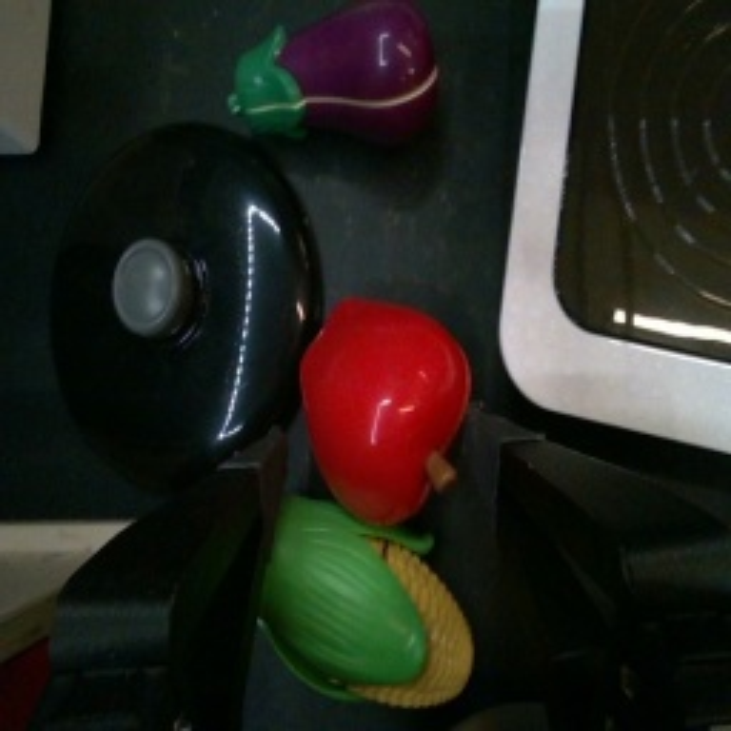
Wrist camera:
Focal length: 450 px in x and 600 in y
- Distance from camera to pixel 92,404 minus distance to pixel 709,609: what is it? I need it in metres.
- By about 0.097 m.
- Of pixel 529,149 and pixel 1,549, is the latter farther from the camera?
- Yes.
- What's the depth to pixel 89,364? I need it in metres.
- Maybe 0.169 m.
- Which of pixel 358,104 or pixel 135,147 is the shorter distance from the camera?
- I'd say pixel 358,104.
